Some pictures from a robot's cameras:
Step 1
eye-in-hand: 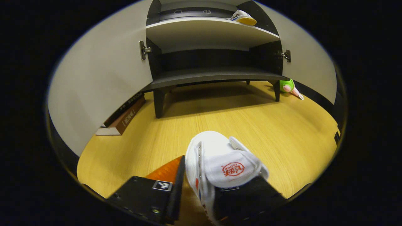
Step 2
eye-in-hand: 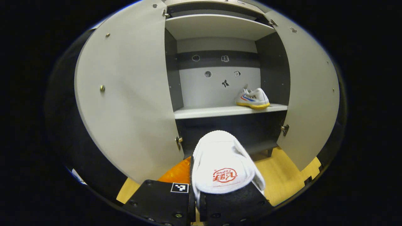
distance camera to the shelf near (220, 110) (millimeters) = 303
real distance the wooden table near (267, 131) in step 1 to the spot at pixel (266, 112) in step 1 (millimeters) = 92
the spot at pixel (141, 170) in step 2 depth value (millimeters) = 117
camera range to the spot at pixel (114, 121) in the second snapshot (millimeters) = 87
